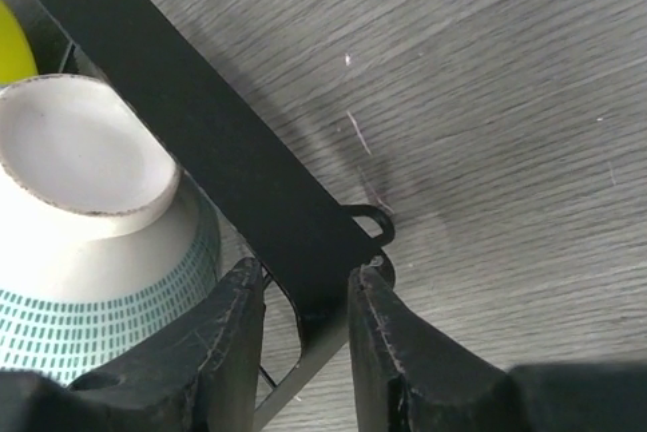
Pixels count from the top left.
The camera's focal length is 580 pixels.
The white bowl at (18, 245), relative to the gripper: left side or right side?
left
